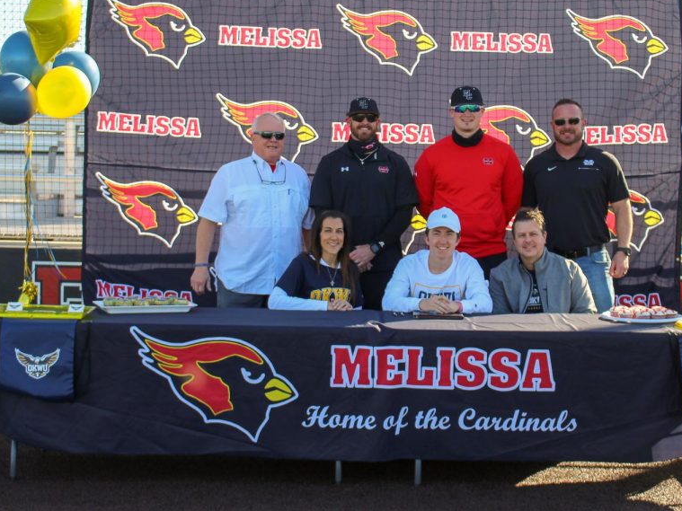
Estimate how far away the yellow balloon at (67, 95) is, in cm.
425.8
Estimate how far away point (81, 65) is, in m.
4.434
